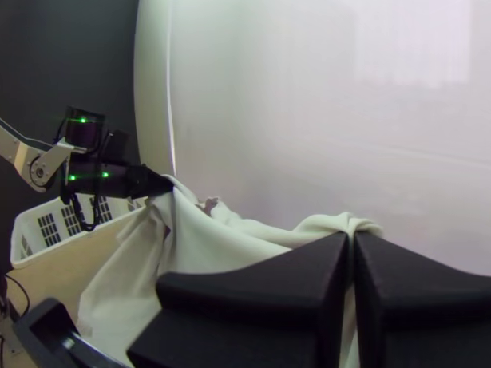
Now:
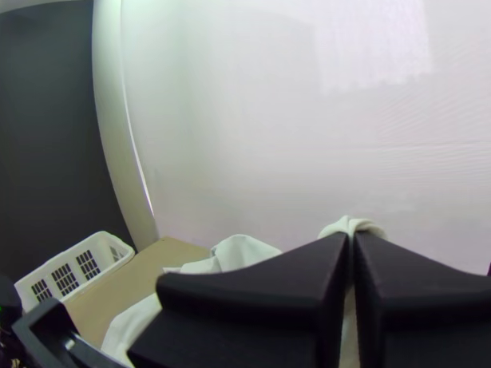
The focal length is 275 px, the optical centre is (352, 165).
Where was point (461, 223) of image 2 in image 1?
[475, 239]
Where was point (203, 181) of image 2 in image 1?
[236, 149]
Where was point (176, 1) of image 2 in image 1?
out of view
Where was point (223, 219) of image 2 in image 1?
[249, 189]
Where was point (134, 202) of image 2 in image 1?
[157, 155]
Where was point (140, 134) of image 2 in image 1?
[178, 91]
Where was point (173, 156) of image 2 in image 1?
[210, 120]
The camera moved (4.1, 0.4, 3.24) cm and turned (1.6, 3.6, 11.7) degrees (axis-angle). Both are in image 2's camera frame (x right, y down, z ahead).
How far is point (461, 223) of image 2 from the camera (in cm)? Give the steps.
Match in image 1: (475, 239)
Lens distortion: too large to triangulate
Depth ≈ 50.6 cm
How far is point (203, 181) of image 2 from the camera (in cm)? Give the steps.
Match in image 1: (236, 149)
Lens distortion: too large to triangulate
Depth ≈ 74.2 cm
